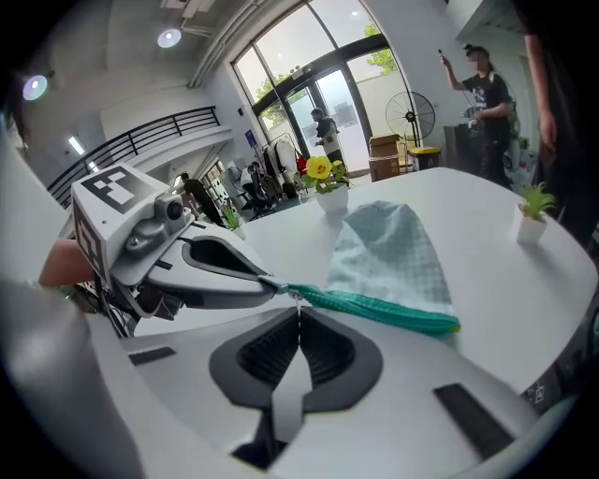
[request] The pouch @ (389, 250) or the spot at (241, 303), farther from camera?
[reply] The pouch @ (389, 250)
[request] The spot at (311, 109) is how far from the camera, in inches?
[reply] Roughly 98.6 inches
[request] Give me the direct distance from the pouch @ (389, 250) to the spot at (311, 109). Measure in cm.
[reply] Roughly 367.5 centimeters
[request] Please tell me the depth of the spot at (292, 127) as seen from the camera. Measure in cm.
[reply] Roughly 287.6 centimeters
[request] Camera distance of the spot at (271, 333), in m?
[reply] Roughly 0.071 meters
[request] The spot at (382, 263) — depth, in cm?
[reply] Roughly 16.4 centimeters
